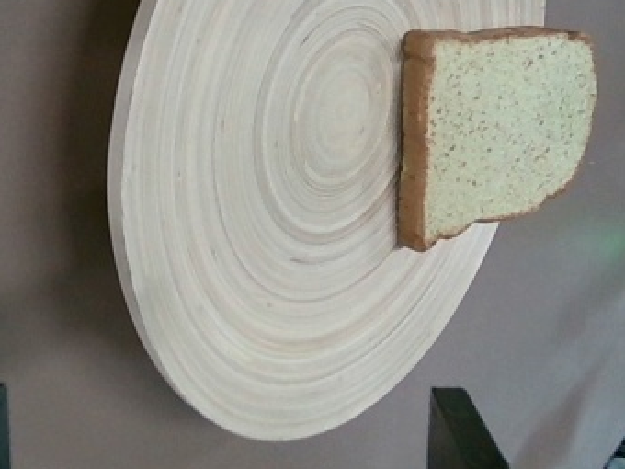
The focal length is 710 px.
The lateral correction needed for the plate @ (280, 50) is to the right.
The along-axis distance from the fingertips to the plate works out to 0.141m.
